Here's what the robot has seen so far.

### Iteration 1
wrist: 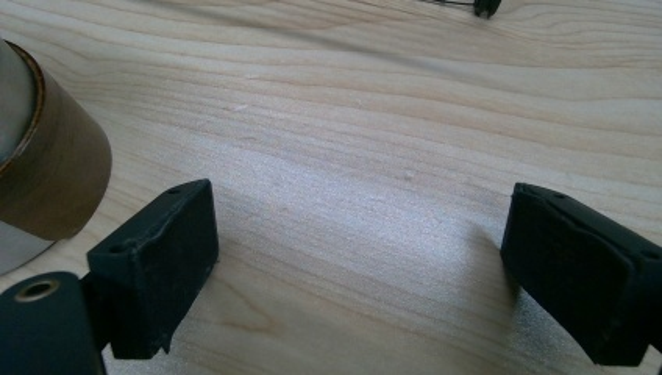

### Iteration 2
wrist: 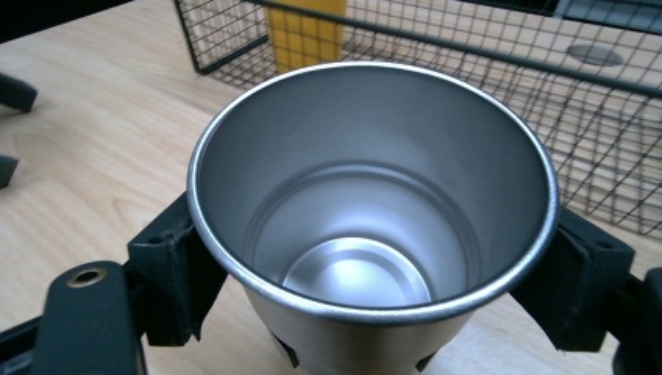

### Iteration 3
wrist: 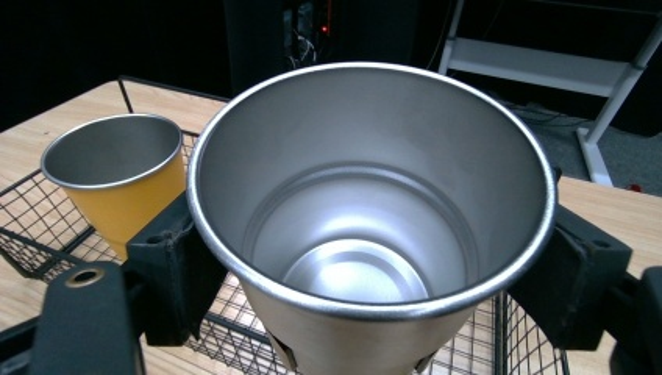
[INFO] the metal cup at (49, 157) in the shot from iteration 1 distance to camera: 88 mm
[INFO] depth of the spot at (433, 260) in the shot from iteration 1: 99 mm
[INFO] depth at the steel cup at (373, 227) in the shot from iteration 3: 120 mm
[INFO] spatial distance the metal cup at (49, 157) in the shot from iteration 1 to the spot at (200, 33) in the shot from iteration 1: 80 mm
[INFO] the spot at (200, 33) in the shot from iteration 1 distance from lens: 141 mm
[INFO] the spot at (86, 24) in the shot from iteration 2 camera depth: 413 mm
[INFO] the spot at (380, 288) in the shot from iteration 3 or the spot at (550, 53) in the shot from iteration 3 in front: the spot at (380, 288) in the shot from iteration 3
